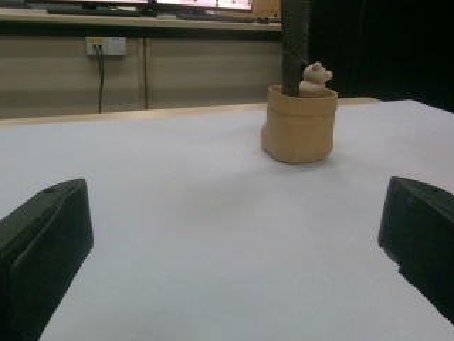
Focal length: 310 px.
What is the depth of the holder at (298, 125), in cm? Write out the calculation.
True size ≈ 7.4 cm
Edges: (266, 108), (334, 116)
Apparent size = √((334 − 266)² + (116 − 108)²) = 68 px
Distance from the camera = focal length × true size ÷ apparent size = 310 × 7.4 ÷ 68 = 33.7 cm
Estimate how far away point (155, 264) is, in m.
0.207
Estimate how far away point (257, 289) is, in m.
0.195
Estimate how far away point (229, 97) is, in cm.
172.7
